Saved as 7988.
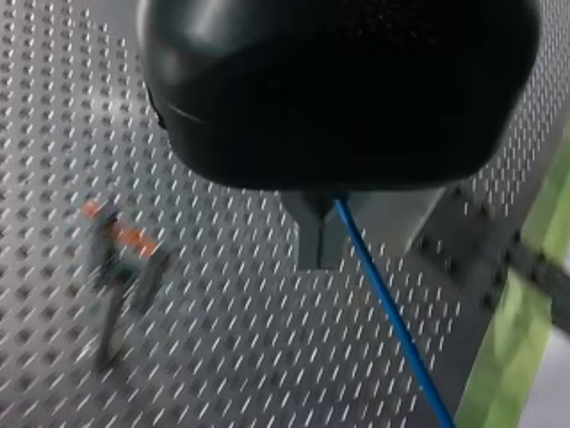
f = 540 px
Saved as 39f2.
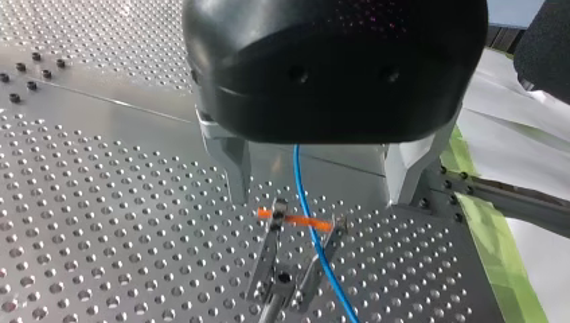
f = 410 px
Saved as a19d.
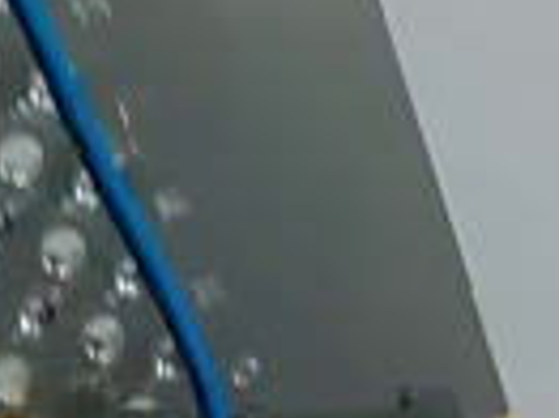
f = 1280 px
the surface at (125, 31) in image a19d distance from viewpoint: 23.0cm
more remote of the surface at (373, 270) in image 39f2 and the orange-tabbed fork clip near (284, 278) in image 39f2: the surface at (373, 270) in image 39f2
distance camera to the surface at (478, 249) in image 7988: 49.2cm
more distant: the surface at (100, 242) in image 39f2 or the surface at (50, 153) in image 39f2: the surface at (50, 153) in image 39f2
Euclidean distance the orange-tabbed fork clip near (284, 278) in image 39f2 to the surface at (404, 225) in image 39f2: 27.2cm
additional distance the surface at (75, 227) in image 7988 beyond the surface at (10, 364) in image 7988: 5.5cm
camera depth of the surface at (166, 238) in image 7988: 38.5cm
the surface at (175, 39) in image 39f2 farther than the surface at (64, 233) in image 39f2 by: 31.0cm
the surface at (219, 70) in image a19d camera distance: 23.6cm
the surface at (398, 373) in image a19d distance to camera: 26.5cm
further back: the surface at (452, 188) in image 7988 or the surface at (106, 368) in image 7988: the surface at (452, 188) in image 7988
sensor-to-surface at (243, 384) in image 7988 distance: 35.3cm
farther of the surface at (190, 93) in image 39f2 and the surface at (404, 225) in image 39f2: the surface at (190, 93) in image 39f2
